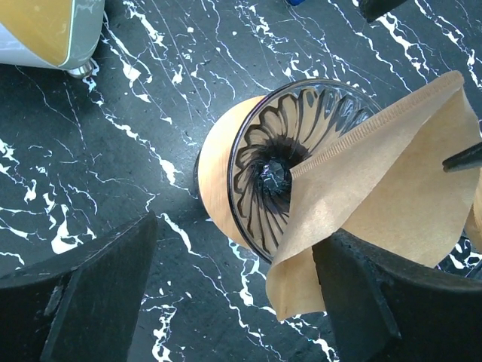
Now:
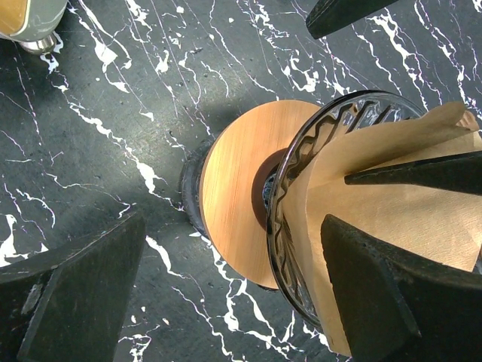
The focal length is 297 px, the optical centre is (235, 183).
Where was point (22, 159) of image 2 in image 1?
[71, 161]
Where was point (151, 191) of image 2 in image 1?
[172, 183]
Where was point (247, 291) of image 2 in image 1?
[260, 270]
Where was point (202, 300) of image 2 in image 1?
[219, 277]
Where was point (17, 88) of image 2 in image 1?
[66, 106]
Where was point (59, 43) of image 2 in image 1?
[96, 68]
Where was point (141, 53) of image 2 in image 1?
[160, 69]
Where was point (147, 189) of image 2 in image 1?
[169, 181]
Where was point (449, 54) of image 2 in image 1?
[456, 40]
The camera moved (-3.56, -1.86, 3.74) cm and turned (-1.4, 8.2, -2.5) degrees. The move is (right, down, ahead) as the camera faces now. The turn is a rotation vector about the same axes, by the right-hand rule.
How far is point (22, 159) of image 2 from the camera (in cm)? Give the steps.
Same point in image 1: (71, 161)
Lens distortion: small
With the camera's turn undone = (71, 161) rotated by (1.4, -8.2, 2.5) degrees = (11, 142)
Shift in y = 142 - 159 = -17 px
Pixels from centre = 142 - 183 = -41 px
Depth = (focal length * move down - pixels from centre * move ahead) / shift = (297 * (-1.86) - (-41) * 3.74) / (-17) = (-552.42 - (-153.34)) / (-17) = -399.08 / (-17) = 23.5 cm
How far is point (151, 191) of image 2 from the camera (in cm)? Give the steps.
Same point in image 1: (172, 183)
Lens distortion: small
With the camera's turn undone = (172, 183) rotated by (1.4, -8.2, 2.5) degrees = (126, 172)
Shift in x = 126 - 151 = -25 px
Pixels from centre = 126 - 235 = -109 px
Depth = (focal length * move right - pixels from centre * move ahead) / shift = (297 * (-3.56) - (-109) * 3.74) / (-25) = (-1057.32 - (-407.66)) / (-25) = -649.66 / (-25) = 26.0 cm
